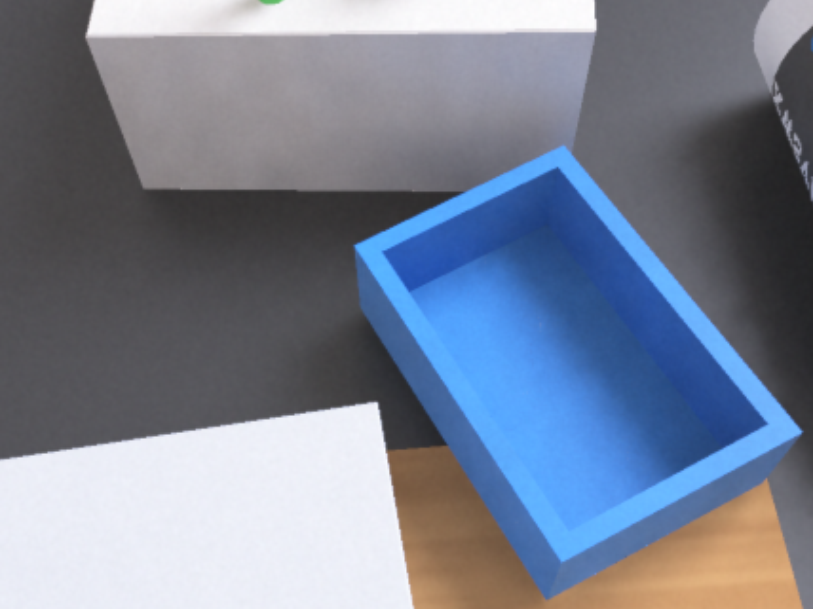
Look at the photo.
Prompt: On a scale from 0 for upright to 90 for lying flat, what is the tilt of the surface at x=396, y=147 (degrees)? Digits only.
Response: 0

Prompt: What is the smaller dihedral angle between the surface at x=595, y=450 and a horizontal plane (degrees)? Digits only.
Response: 0

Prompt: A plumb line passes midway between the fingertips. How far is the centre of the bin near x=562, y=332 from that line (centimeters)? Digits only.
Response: 9.6

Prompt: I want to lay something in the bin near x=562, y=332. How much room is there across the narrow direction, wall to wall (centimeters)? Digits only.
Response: 4.3

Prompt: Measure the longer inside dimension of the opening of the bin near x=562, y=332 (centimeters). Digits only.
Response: 6.9

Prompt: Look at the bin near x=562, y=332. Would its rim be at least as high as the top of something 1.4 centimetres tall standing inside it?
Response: Yes.

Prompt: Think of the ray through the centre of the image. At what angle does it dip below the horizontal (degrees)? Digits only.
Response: 59

